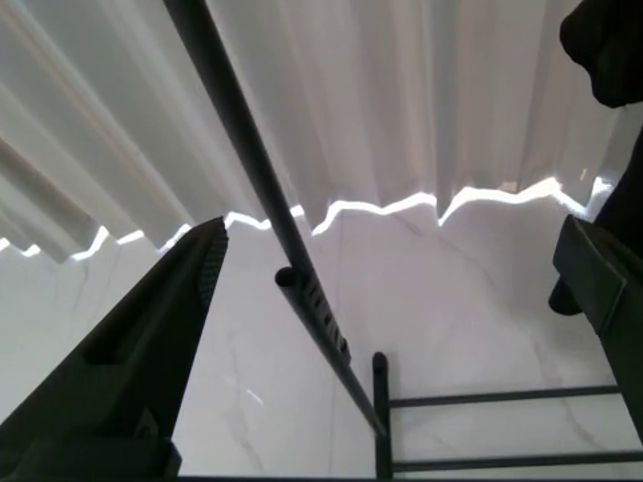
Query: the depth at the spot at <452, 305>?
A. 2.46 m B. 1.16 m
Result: B
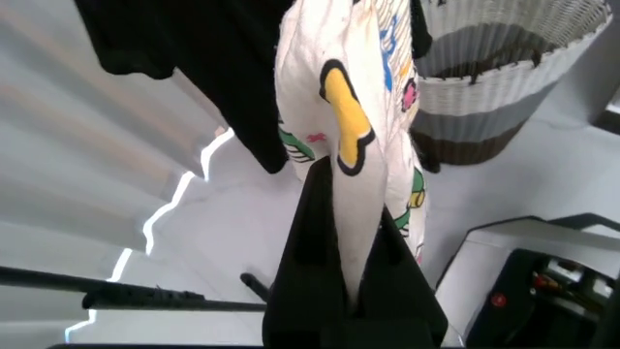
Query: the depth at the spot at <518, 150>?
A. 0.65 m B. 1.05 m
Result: B
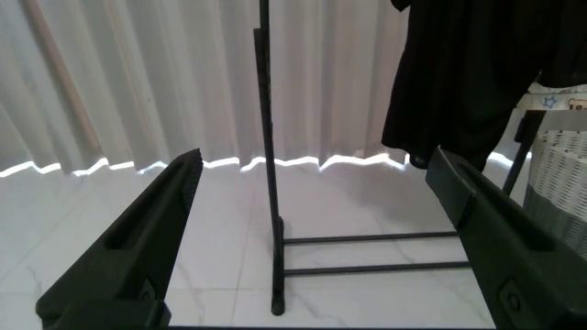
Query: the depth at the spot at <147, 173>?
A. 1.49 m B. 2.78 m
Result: A
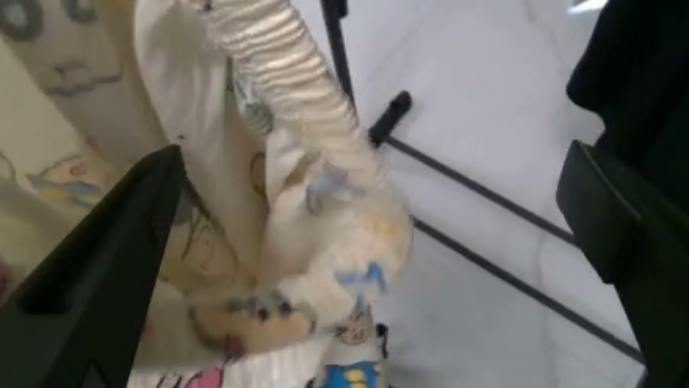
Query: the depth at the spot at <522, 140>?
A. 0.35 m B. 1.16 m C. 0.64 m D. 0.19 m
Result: B
